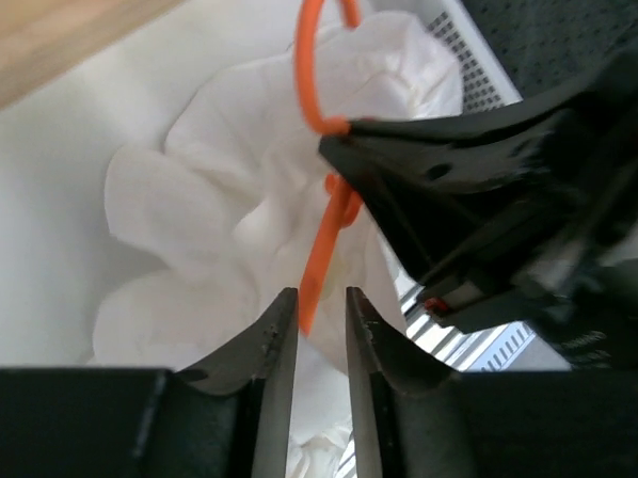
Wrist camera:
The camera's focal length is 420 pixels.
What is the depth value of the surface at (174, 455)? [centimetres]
4.3
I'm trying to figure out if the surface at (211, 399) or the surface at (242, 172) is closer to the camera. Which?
surface at (211, 399)
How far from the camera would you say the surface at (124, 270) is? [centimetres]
35.4
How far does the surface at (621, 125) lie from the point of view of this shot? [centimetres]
11.3
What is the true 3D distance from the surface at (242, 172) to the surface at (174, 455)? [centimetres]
35.2
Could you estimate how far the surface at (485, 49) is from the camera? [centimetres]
37.0
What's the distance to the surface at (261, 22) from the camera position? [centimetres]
40.5
